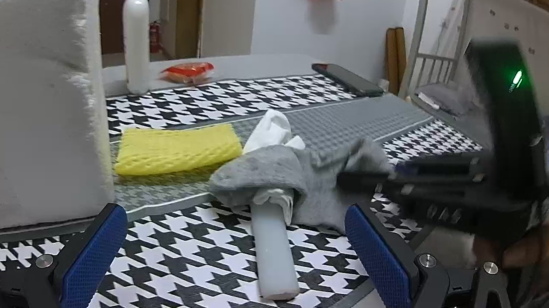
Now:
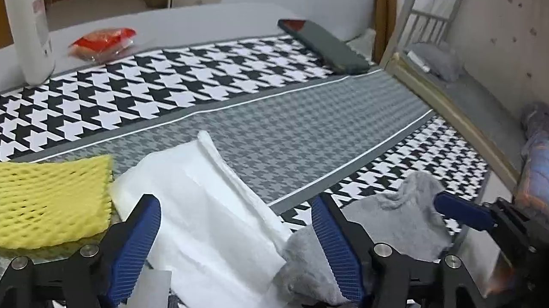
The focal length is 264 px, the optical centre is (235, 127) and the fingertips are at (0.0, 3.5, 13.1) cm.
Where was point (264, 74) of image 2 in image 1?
[310, 96]
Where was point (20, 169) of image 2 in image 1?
[153, 132]
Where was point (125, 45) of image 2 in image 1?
[207, 75]
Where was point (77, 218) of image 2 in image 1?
[217, 149]
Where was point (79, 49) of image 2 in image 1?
[170, 75]
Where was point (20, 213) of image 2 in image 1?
[164, 151]
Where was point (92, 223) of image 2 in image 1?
[229, 153]
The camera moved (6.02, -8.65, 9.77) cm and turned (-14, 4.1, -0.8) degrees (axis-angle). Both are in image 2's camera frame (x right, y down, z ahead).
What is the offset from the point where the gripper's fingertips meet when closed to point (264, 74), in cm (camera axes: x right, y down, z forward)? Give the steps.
Match in image 1: (310, 96)
Lens distortion: small
Without the rotation = (310, 96) rotated by (14, -4.1, 0.8) degrees = (295, 29)
Parallax in y = 29 - 74 = -45 px
Pixels from centre = 29 - 127 = -98 px
Depth = (focal length * move down - pixels from centre * move ahead) / parallax = (264 * (-8.65) - (-98) * 9.77) / (-45) = (-2283.6 - (-957.46)) / (-45) = -1326.14 / (-45) = 29.5 cm
Right of the camera ≈ 3.3 cm
Down from the camera ≈ -6.1 cm
Offset = (right, down, depth) - fingertips = (3.3, -6.1, 29.5) - (0.0, 3.5, 13.1) = (3.3, -9.6, 16.4) cm
Is that point where the fingertips would close? no
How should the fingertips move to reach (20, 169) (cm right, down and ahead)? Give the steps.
Match in image 1: (153, 132)
Lens distortion: too large to triangulate
Estimated depth ≈ 13.9 cm
Right of the camera ≈ -15.3 cm
Down from the camera ≈ 2.9 cm
Offset = (right, down, depth) - fingertips = (-15.3, 2.9, 13.9) - (0.0, 3.5, 13.1) = (-15.3, -0.6, 0.8) cm
Is that point where the fingertips would close? no
